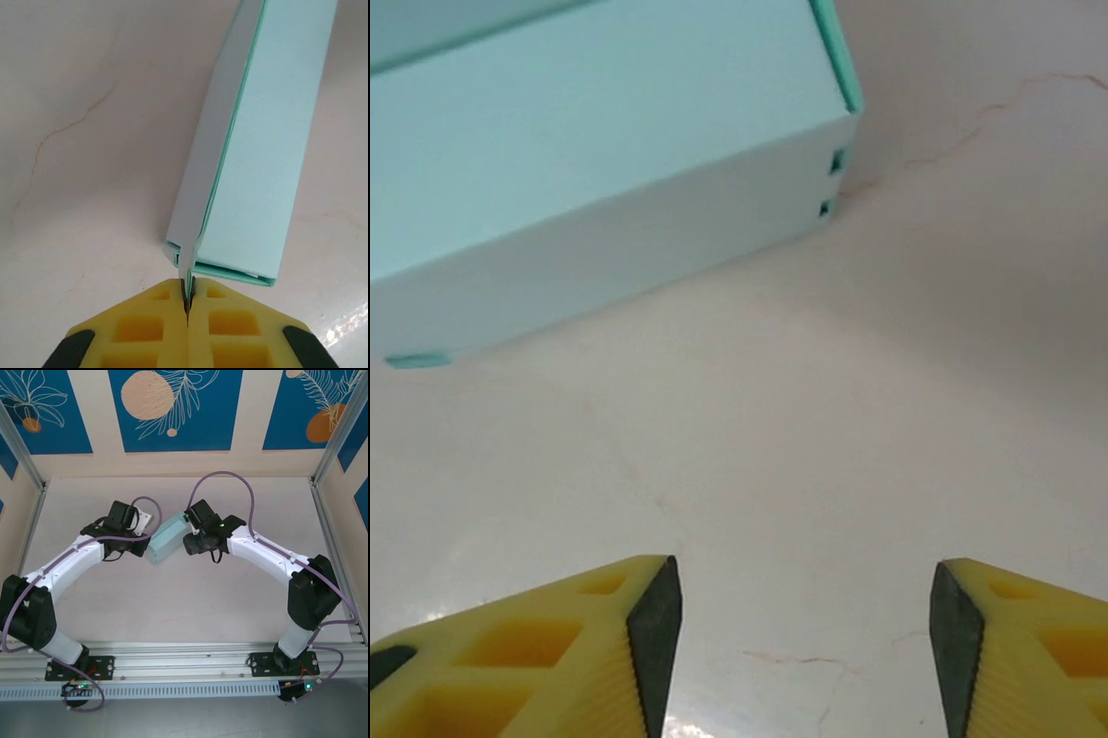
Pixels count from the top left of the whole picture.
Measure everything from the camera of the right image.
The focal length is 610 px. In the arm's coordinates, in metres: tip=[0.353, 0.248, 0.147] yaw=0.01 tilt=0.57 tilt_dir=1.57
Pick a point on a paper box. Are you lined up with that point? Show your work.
Paper box: pixel (570, 170)
Where the gripper would land: (801, 494)
Error right in the picture ≈ -0.048 m
Error up in the picture ≈ 0.076 m
Picture right, in the arm's axes = (cos(yaw), sin(yaw)) = (cos(0.01), sin(0.01)) = (1.000, 0.010)
Picture up, in the arm's axes = (-sin(yaw), cos(yaw)) = (-0.010, 1.000)
Move = error right × picture right + error up × picture up = -0.048 × (1.000, 0.010) + 0.076 × (-0.010, 1.000) = (-0.049, 0.076) m
Goal = tip + move = (0.353, 0.248) + (-0.049, 0.076) = (0.304, 0.324) m
Length of the move = √((-0.049)² + 0.076²) = 0.090 m
Lined up (within 0.02 m)? 0.090 ≥ 0.02, so no
